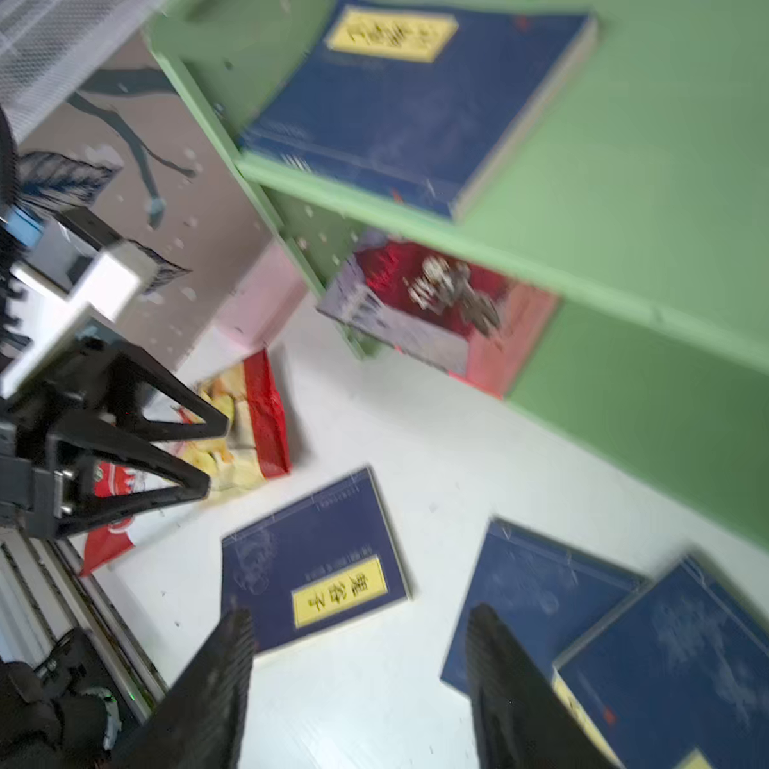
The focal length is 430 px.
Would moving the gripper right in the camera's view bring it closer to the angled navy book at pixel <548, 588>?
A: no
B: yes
B
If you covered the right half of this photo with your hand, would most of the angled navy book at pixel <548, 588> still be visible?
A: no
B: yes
A
